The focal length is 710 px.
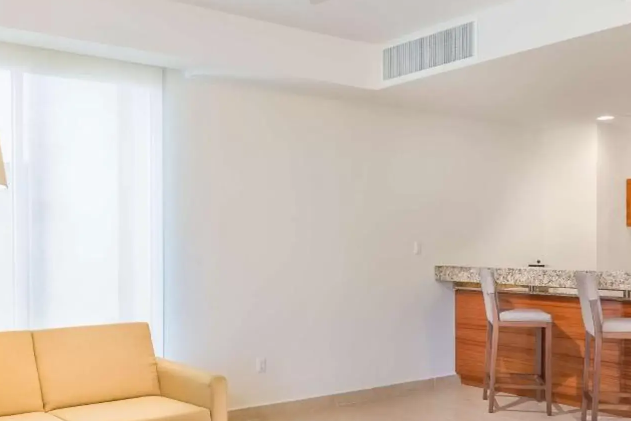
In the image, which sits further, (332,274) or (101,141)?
(332,274)

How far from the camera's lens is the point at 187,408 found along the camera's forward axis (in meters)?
3.87

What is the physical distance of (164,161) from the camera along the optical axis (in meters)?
4.94

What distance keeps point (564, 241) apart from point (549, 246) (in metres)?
0.16

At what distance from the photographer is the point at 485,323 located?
257 inches

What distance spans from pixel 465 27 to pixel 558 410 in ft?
9.99

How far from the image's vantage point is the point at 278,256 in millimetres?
5534

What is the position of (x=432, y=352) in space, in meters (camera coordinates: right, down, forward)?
(1.05, 1.32, 6.63)

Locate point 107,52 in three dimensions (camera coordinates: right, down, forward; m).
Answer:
(-1.33, -0.99, 4.46)

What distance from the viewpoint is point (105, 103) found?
4672 millimetres

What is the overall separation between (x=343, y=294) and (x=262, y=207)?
108cm

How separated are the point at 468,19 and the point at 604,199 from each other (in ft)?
10.8

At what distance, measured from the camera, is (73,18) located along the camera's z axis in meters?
4.14

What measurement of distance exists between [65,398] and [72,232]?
44.6 inches

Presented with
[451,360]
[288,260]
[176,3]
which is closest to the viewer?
[176,3]

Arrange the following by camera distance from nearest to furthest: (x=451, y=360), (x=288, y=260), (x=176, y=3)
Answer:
(x=176, y=3), (x=288, y=260), (x=451, y=360)

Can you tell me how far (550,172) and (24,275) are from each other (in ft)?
18.3

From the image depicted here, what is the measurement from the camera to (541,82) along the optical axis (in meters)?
5.56

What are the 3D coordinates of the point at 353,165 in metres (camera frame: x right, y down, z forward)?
(0.29, -0.36, 6.09)

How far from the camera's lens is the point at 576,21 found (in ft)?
14.6

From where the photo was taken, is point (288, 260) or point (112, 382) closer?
point (112, 382)

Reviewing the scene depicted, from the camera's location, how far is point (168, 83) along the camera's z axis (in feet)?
16.4
